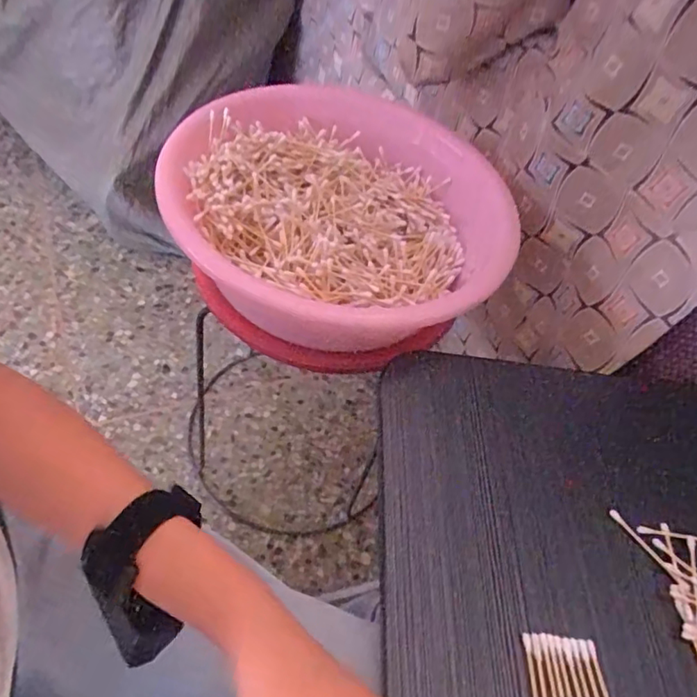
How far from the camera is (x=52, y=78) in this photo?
40.17 inches

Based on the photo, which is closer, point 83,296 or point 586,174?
point 586,174

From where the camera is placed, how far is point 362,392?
1044mm

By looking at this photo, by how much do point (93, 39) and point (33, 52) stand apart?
6.49 inches

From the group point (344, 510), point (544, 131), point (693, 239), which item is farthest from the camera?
point (344, 510)

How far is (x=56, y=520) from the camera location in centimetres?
31.2

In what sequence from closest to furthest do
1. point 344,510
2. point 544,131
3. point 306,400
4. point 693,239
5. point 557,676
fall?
point 557,676
point 693,239
point 544,131
point 344,510
point 306,400

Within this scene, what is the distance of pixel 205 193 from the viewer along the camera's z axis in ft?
1.650

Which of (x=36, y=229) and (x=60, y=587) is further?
(x=36, y=229)

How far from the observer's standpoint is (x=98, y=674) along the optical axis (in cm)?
34.4

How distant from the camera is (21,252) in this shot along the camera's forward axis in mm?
1082

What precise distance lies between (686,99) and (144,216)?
89.6cm

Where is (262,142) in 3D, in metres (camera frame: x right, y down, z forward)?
(-0.086, -0.206, 0.557)

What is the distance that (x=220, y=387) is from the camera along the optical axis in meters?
1.004

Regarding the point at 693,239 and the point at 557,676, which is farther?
the point at 693,239

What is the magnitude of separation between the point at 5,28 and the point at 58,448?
3.477 ft

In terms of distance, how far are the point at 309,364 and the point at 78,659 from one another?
0.992ft

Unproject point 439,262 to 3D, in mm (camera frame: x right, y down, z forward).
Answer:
(96, -91, 582)

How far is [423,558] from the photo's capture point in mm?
382

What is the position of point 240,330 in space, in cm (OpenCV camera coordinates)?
(-10.8, -1.8, 55.5)

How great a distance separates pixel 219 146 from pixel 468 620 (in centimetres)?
46.5

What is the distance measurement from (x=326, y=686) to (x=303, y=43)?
112.8 centimetres

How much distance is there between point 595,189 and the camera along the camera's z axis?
53.9 cm
